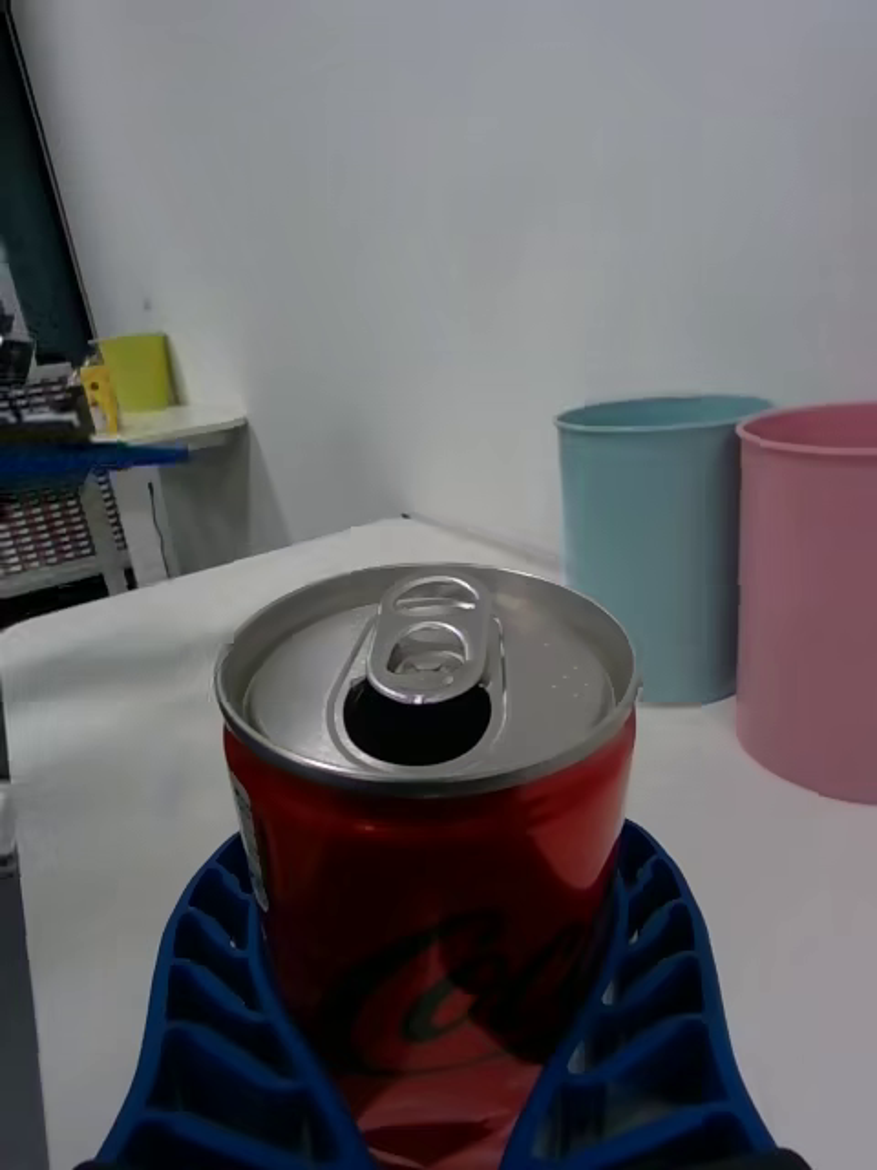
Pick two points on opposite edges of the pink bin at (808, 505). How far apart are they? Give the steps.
Actual span ≈ 25.6 cm
Edges: (807, 408), (807, 787)
Span in pixels = 787 - 408 = 379 px
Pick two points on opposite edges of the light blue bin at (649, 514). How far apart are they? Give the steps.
Actual span ≈ 26.3 cm
Edges: (662, 397), (671, 702)
Span in pixels = √((671 - 662)² + (702 - 397)²) = 305 px
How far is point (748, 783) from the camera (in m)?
0.470
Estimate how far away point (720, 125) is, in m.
0.549
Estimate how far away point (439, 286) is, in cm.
92.5
